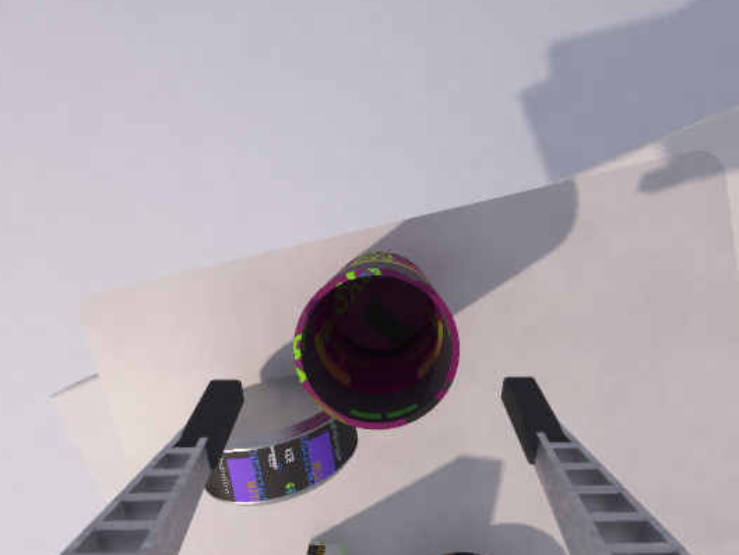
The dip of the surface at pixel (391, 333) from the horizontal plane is 0°.
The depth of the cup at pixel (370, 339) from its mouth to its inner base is 9.9 centimeters.
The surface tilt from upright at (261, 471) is 85°.
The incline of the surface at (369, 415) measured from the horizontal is 89°.
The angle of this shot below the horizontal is 82°.
